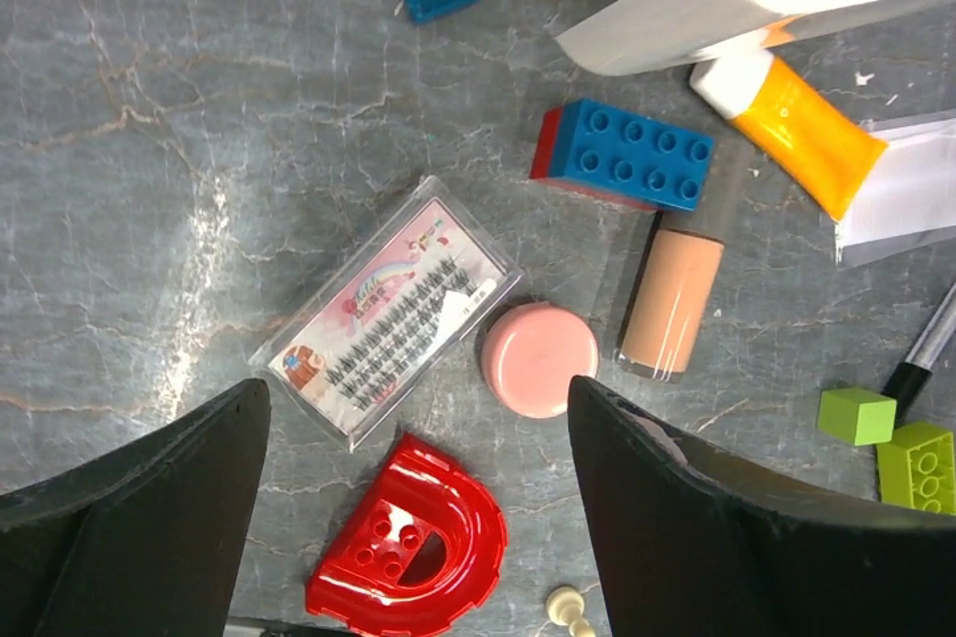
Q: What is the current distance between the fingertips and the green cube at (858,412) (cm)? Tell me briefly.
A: My estimate: 28.9cm.
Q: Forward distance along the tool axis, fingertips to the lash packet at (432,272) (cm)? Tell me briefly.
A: Something like 10.6cm.
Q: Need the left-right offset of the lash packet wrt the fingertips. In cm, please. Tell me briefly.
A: Approximately 0.7cm right.
